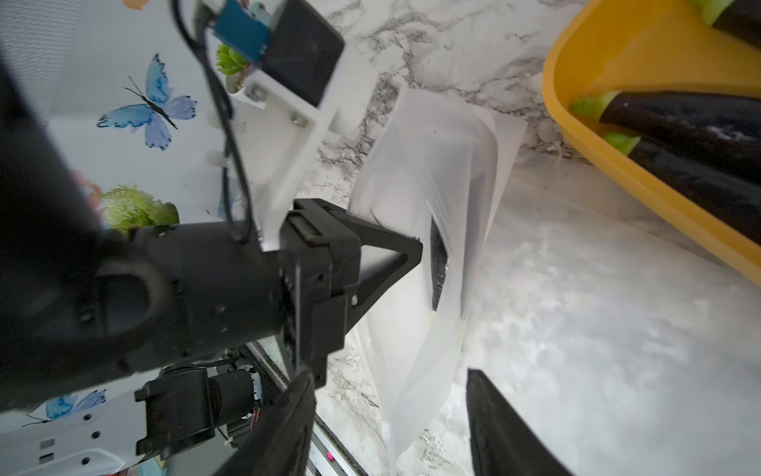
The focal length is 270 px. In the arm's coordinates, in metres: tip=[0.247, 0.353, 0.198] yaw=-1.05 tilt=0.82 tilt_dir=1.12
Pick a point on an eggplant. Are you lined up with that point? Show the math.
Eggplant: at (696, 134)
Where the gripper would land, going straight down: (486, 327)
Offset right in the image ≈ 0.145 m
Offset up in the image ≈ 0.129 m
Image right, in the arm's axes = (cos(yaw), sin(yaw)) = (cos(-1.05), sin(-1.05)) = (0.498, -0.867)
Image up, in the arm's axes = (-sin(yaw), cos(yaw)) = (0.867, 0.498)
Move = offset right · image right + offset up · image up = 0.145 · (0.498, -0.867) + 0.129 · (0.867, 0.498) = (0.184, -0.061) m
Goal = tip + move = (0.247, 0.353) + (0.184, -0.061) = (0.431, 0.292) m
Length of the move = √(0.184² + (-0.061)²) = 0.194 m
Lined up (within 0.02 m)? 0.194 ≥ 0.02, so no
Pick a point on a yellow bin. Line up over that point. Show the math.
Yellow bin: at (646, 45)
Where the gripper would land, going straight down: (486, 327)
Offset right in the image ≈ 0.139 m
Offset up in the image ≈ 0.221 m
Image right, in the arm's axes = (cos(yaw), sin(yaw)) = (cos(-1.05), sin(-1.05)) = (0.498, -0.867)
Image up, in the arm's axes = (-sin(yaw), cos(yaw)) = (0.867, 0.498)
Move = offset right · image right + offset up · image up = 0.139 · (0.498, -0.867) + 0.221 · (0.867, 0.498) = (0.261, -0.010) m
Goal = tip + move = (0.247, 0.353) + (0.261, -0.010) = (0.508, 0.343) m
Length of the move = √(0.261² + (-0.010)²) = 0.261 m
Lined up before moving (within 0.02 m)? 0.261 ≥ 0.02, so no
